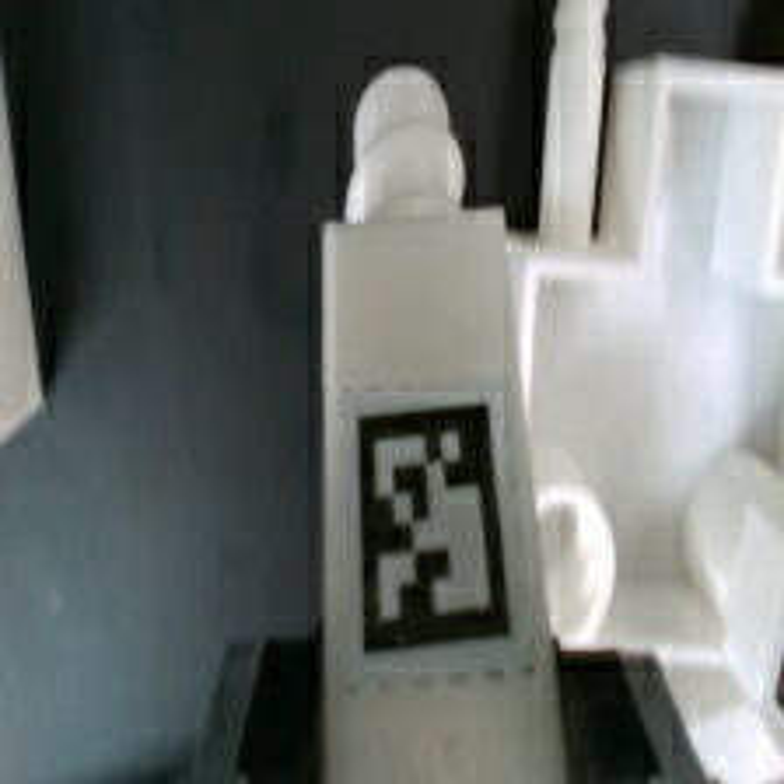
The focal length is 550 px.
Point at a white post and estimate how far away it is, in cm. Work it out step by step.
Location: (579, 54)
Endpoints: (547, 121), (599, 125)
Apparent size = sqrt((599 - 547)^2 + (125 - 121)^2) = 52 px
True size: about 1.5 cm
Depth = focal length * true size / apparent size = 550 * 1.5 / 52 = 15.9 cm
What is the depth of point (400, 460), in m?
0.074
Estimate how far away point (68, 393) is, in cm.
18.0
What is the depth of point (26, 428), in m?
0.181
